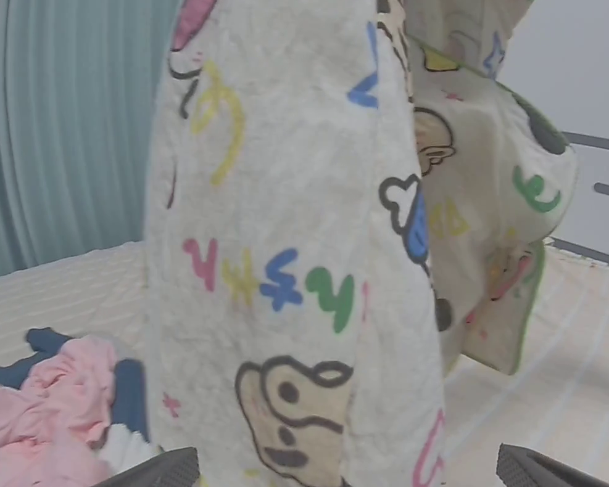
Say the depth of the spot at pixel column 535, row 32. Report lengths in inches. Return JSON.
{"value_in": 39.7}
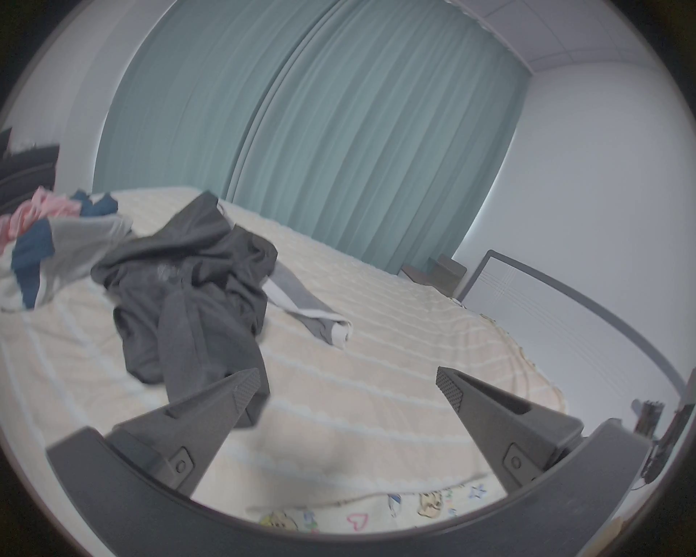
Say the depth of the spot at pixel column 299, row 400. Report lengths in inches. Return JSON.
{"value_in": 8.9}
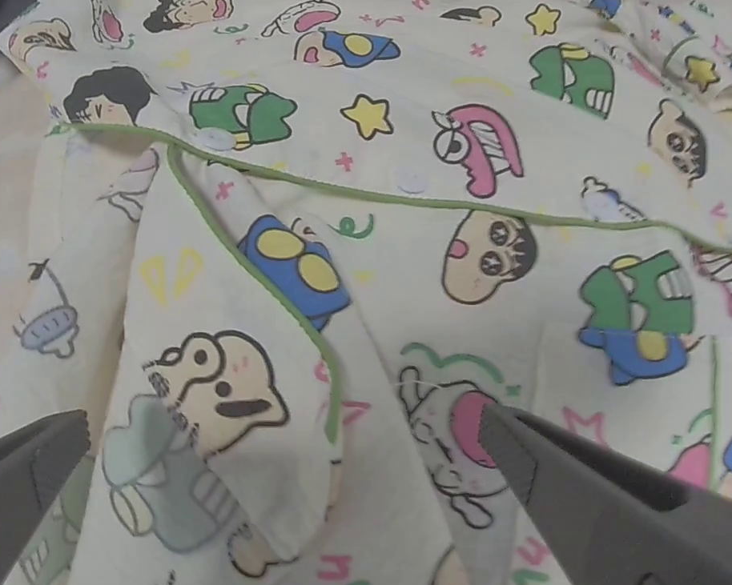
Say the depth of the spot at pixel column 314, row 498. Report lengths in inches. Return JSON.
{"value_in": 4.6}
